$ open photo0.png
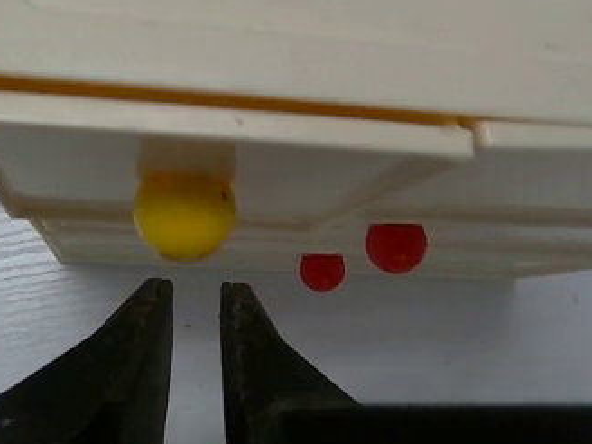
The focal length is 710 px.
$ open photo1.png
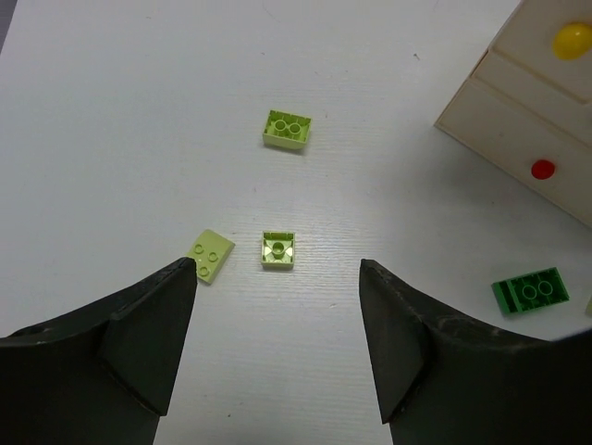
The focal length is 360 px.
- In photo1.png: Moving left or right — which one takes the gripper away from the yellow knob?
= left
